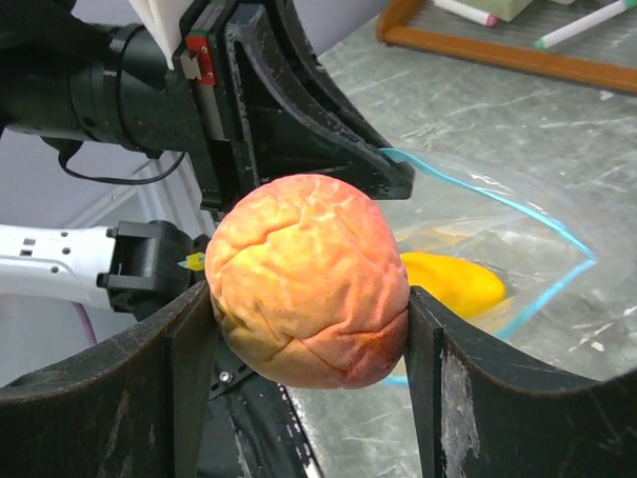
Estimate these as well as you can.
**Find the real distance, not the image one, between the spot at pixel (353,140) and the spot at pixel (306,214). Measure in inches. Roughly is fine. Reply in plain English.**
The real-world distance between the spot at pixel (353,140) and the spot at pixel (306,214) is approximately 4 inches.

**Please identify which of the spot at pixel (106,460) and the spot at pixel (263,38) is nearest the camera. Reply in plain English.**
Depth-wise, of the spot at pixel (106,460) and the spot at pixel (263,38), the nearer is the spot at pixel (106,460).

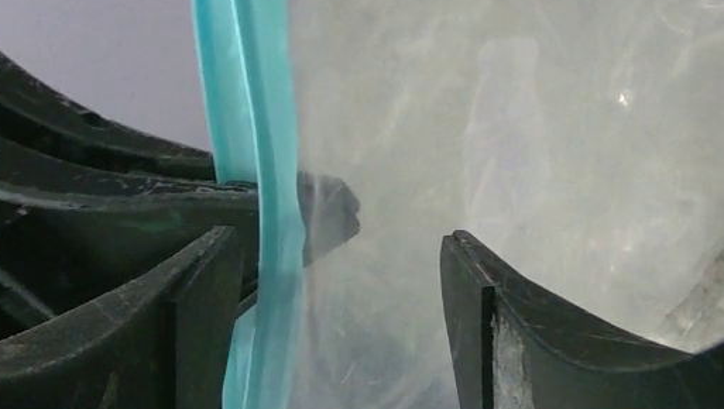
**Find the real distance, not the image one, between the spot at pixel (460,361) and the spot at pixel (122,145). Measure in inches. Roughly is fine. Reply in plain English.**
The real-world distance between the spot at pixel (460,361) and the spot at pixel (122,145) is approximately 4 inches.

**Please identify which of the spot at pixel (222,246) and the spot at pixel (129,257) is nearest the camera. Reply in plain English.**
Depth-wise, of the spot at pixel (222,246) and the spot at pixel (129,257), the nearer is the spot at pixel (222,246).

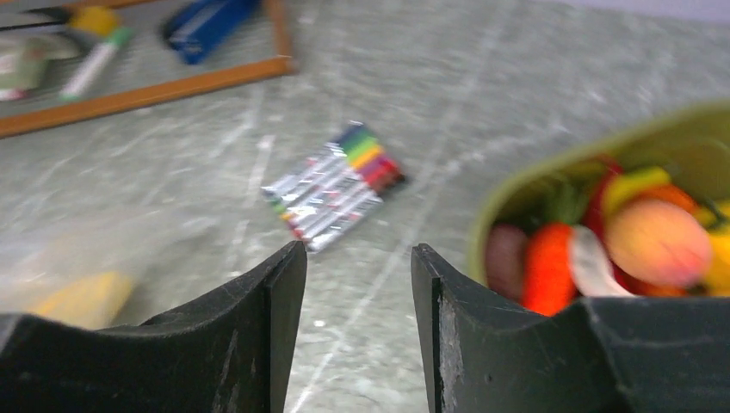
**Find the real distance, not the image one, between the spot at pixel (95,71) and the spot at pixel (313,87). Measure in inches. Roughly is fine. Reply in plain English.**
The real-world distance between the spot at pixel (95,71) and the spot at pixel (313,87) is approximately 11 inches.

